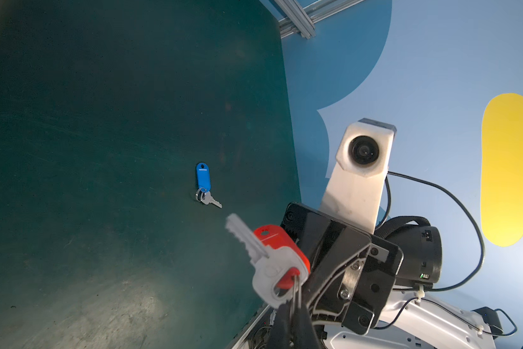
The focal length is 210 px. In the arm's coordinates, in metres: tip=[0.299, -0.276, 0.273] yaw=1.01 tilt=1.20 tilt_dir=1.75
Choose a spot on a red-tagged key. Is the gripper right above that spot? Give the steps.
Red-tagged key: pixel (270, 268)
Where the gripper would land: (58, 274)
Offset right in the picture ≈ 0.006 m
Offset up in the picture ≈ 0.017 m
Picture right, in the arm's axes = (cos(yaw), sin(yaw)) = (cos(1.01), sin(1.01)) = (0.532, 0.847)
Picture up, in the arm's axes = (-sin(yaw), cos(yaw)) = (-0.847, 0.532)
Move = offset right × picture right + offset up × picture up = 0.006 × (0.532, 0.847) + 0.017 × (-0.847, 0.532) = (-0.011, 0.014) m
New position = tip + move = (0.299, -0.276) + (-0.011, 0.014) = (0.288, -0.262) m
Length of the move = √((-0.011)² + 0.014²) = 0.018 m
Lined up (within 0.02 m)? 0.018 < 0.02, so yes
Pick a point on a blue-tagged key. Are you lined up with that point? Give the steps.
Blue-tagged key: pixel (204, 184)
Where the gripper would land: (58, 274)
Offset right in the picture ≈ 0.156 m
Offset up in the picture ≈ 0.116 m
Picture right, in the arm's axes = (cos(yaw), sin(yaw)) = (cos(1.01), sin(1.01)) = (0.532, 0.847)
Picture up, in the arm's axes = (-sin(yaw), cos(yaw)) = (-0.847, 0.532)
Move = offset right × picture right + offset up × picture up = 0.156 × (0.532, 0.847) + 0.116 × (-0.847, 0.532) = (-0.015, 0.194) m
New position = tip + move = (0.299, -0.276) + (-0.015, 0.194) = (0.284, -0.082) m
Length of the move = √((-0.015)² + 0.194²) = 0.195 m
Lined up (within 0.02 m)? 0.195 ≥ 0.02, so no
